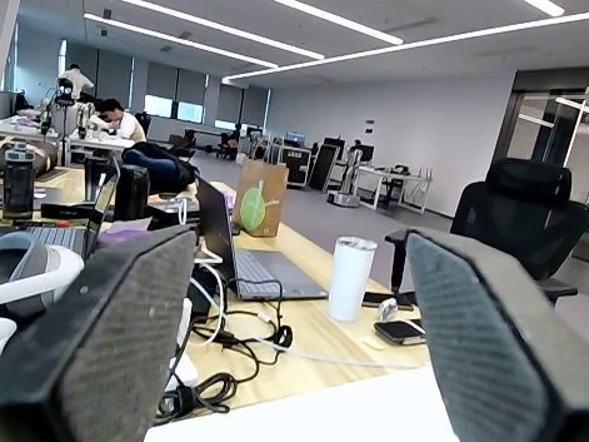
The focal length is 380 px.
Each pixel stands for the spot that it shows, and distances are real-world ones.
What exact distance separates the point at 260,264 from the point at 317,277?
16.7 centimetres

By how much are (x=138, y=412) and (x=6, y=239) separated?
0.78 metres

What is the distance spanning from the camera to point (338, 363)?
2.211ft

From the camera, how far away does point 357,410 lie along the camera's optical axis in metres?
0.55

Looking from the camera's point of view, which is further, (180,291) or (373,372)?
(373,372)

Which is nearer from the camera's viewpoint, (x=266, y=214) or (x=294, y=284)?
(x=294, y=284)

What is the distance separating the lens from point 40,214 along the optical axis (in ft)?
4.10

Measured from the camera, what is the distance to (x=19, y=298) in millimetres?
569

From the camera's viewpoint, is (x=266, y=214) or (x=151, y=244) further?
(x=266, y=214)

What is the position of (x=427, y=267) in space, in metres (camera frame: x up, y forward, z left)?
(-0.011, 0.086, -0.031)

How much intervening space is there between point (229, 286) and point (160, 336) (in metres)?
0.83

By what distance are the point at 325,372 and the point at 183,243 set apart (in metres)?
0.61

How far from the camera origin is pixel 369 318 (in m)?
0.87

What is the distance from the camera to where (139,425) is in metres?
0.07

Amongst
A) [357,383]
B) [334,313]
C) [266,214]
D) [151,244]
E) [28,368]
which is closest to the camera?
[28,368]

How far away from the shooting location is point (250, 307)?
0.83 m

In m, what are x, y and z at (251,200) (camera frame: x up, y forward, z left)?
(0.076, 1.432, 0.161)

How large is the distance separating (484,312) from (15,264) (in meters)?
0.78

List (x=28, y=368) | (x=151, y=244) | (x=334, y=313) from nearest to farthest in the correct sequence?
(x=28, y=368)
(x=151, y=244)
(x=334, y=313)

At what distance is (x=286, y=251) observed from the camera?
51.84 inches

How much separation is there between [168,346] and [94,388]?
2.5 centimetres

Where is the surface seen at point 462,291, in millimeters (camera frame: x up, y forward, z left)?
(-13, 72, -32)

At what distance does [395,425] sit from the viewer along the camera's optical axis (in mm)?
530
